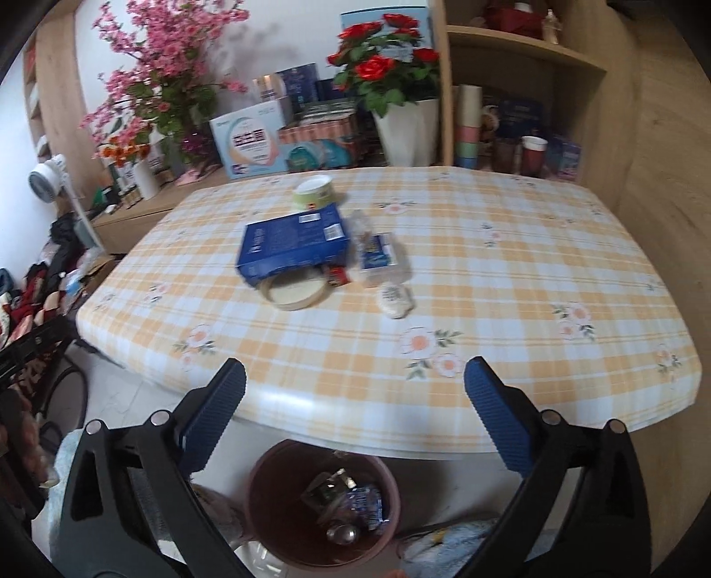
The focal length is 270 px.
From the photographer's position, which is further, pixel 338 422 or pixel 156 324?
pixel 156 324

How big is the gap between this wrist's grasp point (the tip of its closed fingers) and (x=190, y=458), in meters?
0.088

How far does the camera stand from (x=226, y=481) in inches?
21.98

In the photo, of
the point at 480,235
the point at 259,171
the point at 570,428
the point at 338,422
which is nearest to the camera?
the point at 570,428

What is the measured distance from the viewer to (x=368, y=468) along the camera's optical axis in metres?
0.515

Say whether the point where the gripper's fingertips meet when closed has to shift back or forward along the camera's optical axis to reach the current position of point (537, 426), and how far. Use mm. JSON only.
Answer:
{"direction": "back", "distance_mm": 70}

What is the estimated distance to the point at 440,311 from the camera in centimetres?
29.6

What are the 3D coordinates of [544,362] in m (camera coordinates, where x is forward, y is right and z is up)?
(0.227, 0.195, -0.080)

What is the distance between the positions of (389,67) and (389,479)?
0.749 meters

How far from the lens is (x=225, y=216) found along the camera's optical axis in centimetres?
55.6

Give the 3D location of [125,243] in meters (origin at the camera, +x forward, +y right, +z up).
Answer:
(1.103, -1.281, 0.228)

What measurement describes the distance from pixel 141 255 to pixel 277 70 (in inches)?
32.59

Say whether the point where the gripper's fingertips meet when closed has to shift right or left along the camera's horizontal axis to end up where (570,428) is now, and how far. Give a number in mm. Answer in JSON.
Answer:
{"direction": "right", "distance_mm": 63}

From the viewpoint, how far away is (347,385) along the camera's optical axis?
0.811 ft

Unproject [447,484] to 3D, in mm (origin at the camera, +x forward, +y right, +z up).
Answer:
(517, 226, -493)

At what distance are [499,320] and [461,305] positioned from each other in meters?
0.048

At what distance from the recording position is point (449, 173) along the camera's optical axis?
0.568 m

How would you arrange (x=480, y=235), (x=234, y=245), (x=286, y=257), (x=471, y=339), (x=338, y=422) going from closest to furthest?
(x=338, y=422), (x=471, y=339), (x=286, y=257), (x=480, y=235), (x=234, y=245)

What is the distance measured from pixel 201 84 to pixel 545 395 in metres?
1.332

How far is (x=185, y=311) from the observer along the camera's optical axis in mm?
348

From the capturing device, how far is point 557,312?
0.872 ft

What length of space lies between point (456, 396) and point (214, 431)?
0.209m

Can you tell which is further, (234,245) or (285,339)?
(234,245)

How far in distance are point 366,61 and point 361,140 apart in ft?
0.882

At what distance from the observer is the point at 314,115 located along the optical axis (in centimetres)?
71.3

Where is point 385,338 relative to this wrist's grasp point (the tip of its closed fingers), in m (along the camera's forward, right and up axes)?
(0.152, 0.030, -0.019)

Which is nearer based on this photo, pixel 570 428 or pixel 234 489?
pixel 570 428
